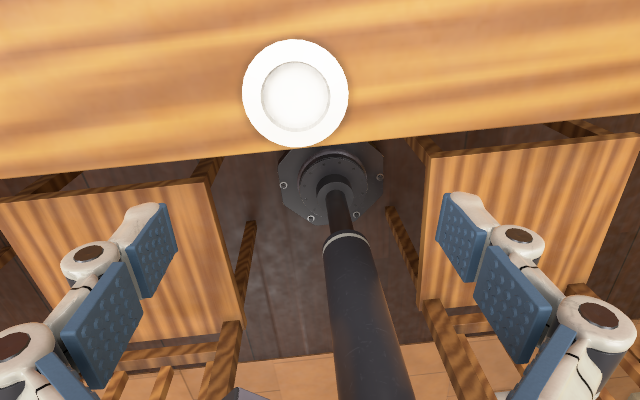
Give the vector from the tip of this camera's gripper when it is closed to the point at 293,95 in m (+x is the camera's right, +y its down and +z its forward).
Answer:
(-0.021, -0.111, 0.201)

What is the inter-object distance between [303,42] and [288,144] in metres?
0.099

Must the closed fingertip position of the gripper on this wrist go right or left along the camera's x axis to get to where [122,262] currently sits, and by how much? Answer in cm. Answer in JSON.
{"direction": "left", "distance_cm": 5.3}

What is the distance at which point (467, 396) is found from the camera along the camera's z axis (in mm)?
678

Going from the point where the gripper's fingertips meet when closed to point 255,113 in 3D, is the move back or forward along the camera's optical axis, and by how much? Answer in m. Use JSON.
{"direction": "forward", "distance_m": 0.204}

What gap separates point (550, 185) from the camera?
749 millimetres

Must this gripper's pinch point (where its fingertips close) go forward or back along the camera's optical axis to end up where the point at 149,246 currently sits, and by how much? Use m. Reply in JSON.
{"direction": "back", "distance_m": 0.024}

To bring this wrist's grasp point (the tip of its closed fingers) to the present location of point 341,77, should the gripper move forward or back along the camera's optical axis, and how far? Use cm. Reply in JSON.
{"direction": "forward", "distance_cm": 19.3}

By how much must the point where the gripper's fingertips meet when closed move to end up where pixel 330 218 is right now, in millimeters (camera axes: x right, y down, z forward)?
(34, 42, 809)

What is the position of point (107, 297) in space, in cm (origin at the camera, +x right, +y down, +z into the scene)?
(-5.7, 2.6, 9.2)

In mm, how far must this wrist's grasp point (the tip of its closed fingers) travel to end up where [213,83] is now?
247

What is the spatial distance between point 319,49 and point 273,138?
0.097 metres

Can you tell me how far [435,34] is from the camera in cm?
32.3

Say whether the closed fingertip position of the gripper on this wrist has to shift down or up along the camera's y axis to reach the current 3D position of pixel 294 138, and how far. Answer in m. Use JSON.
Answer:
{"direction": "up", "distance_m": 0.072}

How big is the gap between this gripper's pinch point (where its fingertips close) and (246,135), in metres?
0.243

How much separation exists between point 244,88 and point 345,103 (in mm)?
99

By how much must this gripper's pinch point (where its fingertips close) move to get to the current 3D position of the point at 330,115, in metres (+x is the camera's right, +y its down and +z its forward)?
(0.015, -0.093, 0.208)

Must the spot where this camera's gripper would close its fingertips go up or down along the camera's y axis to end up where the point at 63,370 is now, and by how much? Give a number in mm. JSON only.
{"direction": "down", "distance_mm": 27}

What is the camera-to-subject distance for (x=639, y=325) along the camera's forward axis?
1.721 m

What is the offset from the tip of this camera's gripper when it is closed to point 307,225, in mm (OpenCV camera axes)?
(-43, 89, 1181)
